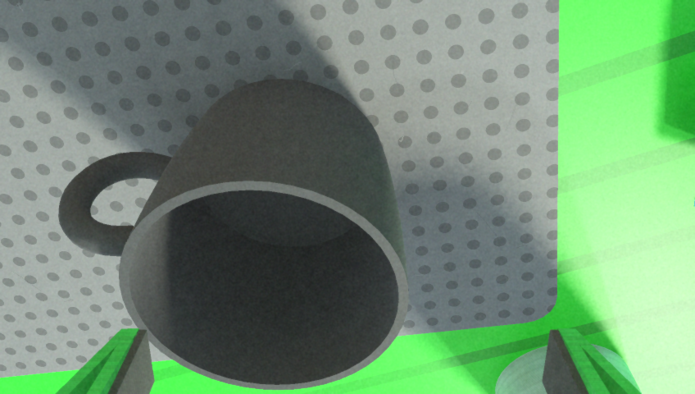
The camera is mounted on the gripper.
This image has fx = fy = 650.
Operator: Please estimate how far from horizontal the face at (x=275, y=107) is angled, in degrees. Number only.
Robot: 84
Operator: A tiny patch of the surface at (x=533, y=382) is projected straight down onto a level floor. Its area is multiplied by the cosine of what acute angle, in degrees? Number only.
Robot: 86
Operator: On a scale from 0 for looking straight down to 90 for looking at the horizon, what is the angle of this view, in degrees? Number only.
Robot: 36
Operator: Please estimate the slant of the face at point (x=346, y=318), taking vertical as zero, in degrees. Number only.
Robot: 3
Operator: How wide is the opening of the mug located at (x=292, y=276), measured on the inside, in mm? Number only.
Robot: 85
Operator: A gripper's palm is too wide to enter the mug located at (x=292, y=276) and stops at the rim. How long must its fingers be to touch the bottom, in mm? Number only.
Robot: 69
